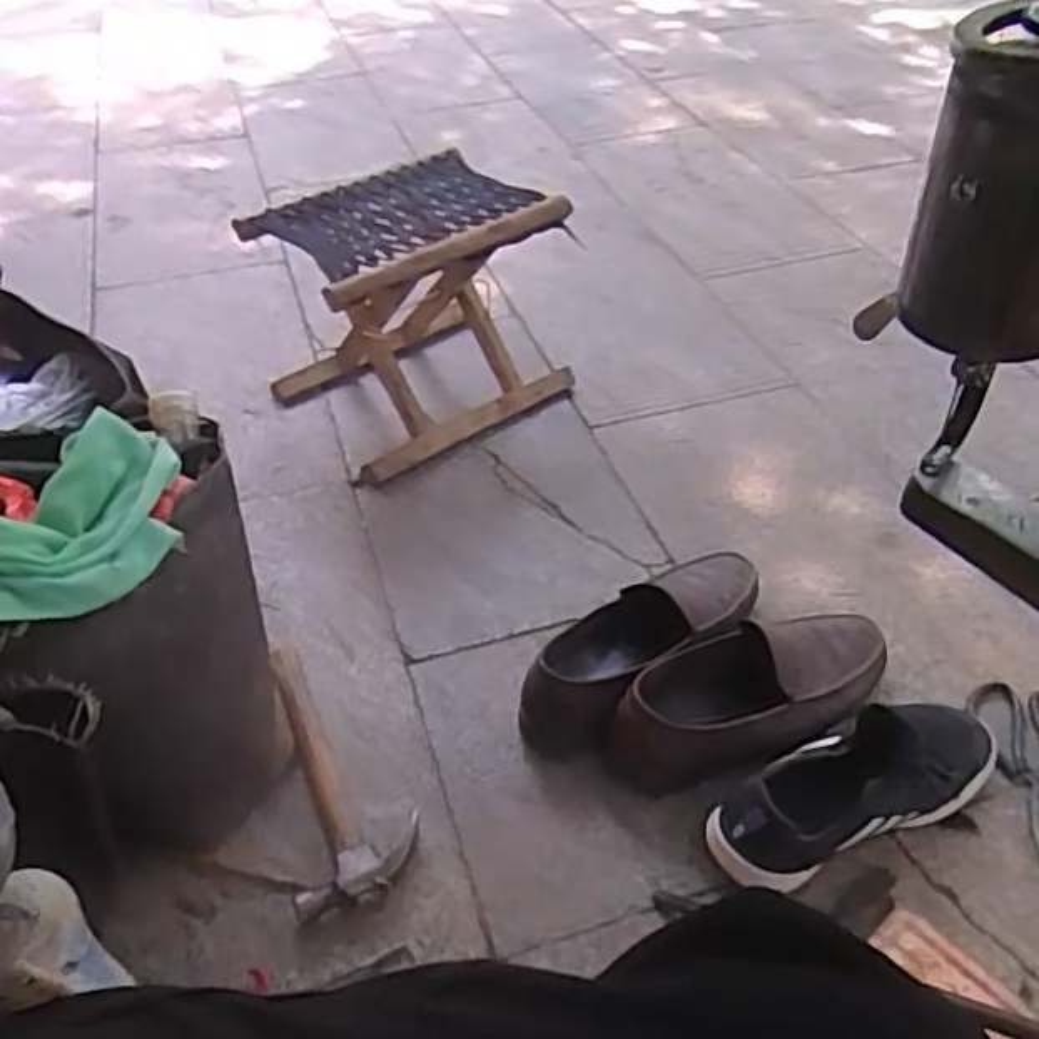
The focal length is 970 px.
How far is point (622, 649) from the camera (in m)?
0.844
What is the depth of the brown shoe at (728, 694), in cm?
82.6
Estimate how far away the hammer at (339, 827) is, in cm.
82.6
